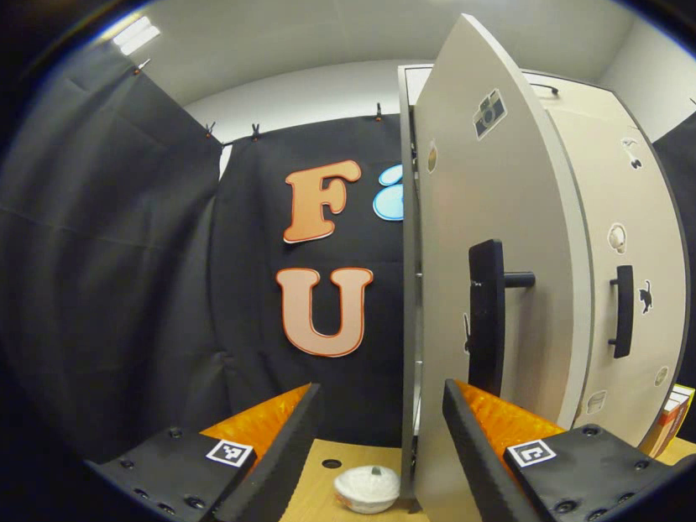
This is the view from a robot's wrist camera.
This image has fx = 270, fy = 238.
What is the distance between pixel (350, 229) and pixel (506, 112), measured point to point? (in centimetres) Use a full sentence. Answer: As the crow flies, pixel (350, 229) to pixel (506, 112) is 76.5 centimetres.
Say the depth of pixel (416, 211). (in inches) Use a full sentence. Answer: Pixel (416, 211) lies at roughly 15.7 inches from the camera.
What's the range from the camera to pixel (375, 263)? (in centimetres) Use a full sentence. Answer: Pixel (375, 263) sits 87.2 centimetres from the camera.
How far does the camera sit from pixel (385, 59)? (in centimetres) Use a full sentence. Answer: Pixel (385, 59) sits 147.5 centimetres from the camera.
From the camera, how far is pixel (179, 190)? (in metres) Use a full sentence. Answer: Pixel (179, 190) has a depth from the camera of 0.802 metres.
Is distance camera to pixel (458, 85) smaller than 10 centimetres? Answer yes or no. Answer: no
